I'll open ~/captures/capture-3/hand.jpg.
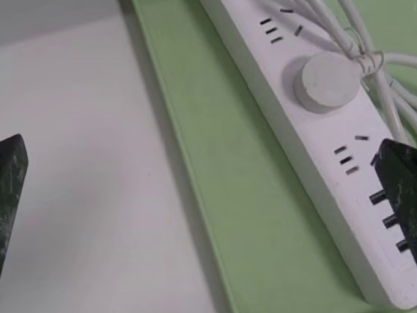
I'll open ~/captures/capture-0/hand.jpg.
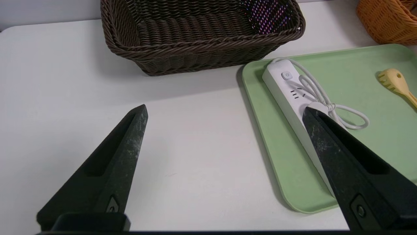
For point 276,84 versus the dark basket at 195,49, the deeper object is point 276,84.
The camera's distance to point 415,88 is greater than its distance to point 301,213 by 112 mm.
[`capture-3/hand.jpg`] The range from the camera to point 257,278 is 272 mm.
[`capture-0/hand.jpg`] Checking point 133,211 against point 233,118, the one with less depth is point 133,211.
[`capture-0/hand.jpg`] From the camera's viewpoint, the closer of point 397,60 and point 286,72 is point 286,72.
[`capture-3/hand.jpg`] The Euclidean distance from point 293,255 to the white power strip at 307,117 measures 80 mm.
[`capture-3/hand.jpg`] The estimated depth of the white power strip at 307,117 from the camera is 265 mm.
